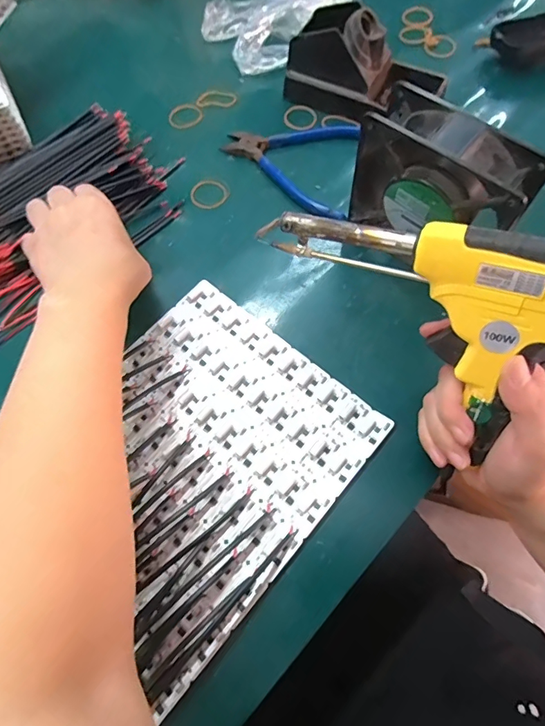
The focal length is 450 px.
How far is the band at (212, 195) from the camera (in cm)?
42.0
